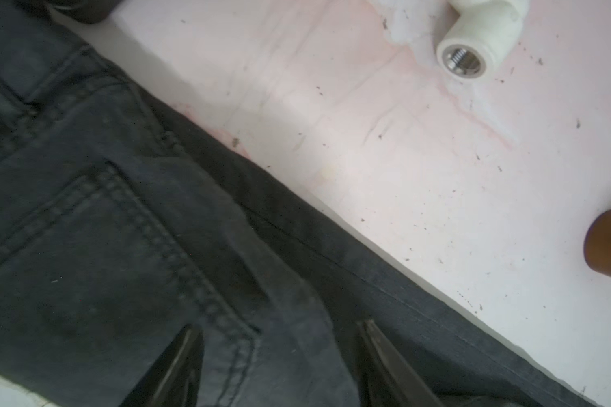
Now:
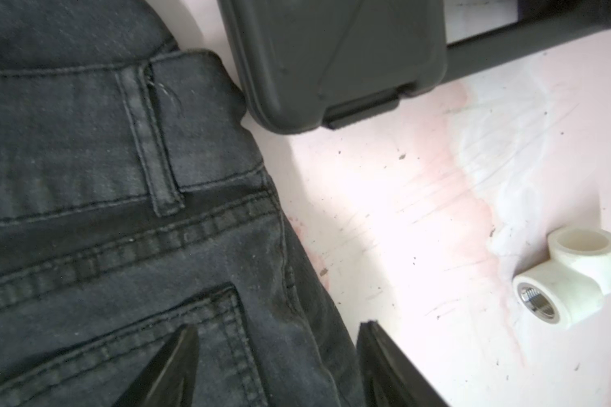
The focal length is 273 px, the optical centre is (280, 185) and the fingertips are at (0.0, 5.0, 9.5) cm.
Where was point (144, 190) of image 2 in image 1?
out of view
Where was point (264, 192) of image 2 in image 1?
[105, 73]
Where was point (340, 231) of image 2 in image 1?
[228, 95]
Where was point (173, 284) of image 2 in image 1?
[44, 173]
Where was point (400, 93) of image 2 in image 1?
out of view
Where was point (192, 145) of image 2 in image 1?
[4, 51]
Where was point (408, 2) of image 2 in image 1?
out of view
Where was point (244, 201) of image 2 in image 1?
[83, 84]
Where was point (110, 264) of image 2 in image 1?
out of view
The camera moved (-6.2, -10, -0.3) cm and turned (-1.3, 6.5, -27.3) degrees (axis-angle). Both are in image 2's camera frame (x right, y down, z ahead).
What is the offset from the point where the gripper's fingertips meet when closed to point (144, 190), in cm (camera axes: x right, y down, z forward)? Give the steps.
In image 1: out of view, so can't triangulate
Depth ≈ 12.2 cm
Right of the camera = (x - centre x) * depth / focal length = (144 - 280) * 12.2 / 273 = -6.1 cm
Down from the camera = (y - centre y) * depth / focal length = (190 - 185) * 12.2 / 273 = 0.2 cm
Offset = (right, down, depth) - fingertips = (-6.1, 0.2, 12.2) - (0.0, 5.0, 9.5) = (-6.1, -4.8, 2.7) cm
Would closing now pinch that exact spot? no
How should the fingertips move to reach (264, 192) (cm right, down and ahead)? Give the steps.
In image 1: (105, 73)
Lens distortion: small
Without the rotation = (105, 73) rotated by (1.3, -6.5, 27.3) degrees = (138, -24)
Parallax in y = -24 - 192 = -216 px
Pixels from centre = -24 - 185 = -209 px
Depth = (focal length * move down - pixels from centre * move ahead) / parallax = (273 * (-10) - (-209) * (-0.3)) / (-216) = (-2730 - 62.7) / (-216) = -2792.7 / (-216) = 12.9 cm
Right of the camera = (x - centre x) * depth / focal length = (264 - 280) * 12.9 / 273 = -0.8 cm
Down from the camera = (y - centre y) * depth / focal length = (192 - 185) * 12.9 / 273 = 0.3 cm
Offset = (right, down, depth) - fingertips = (-0.8, 0.3, 12.9) - (0.0, 5.0, 9.5) = (-0.8, -4.7, 3.4) cm
Would closing now pinch that exact spot? no
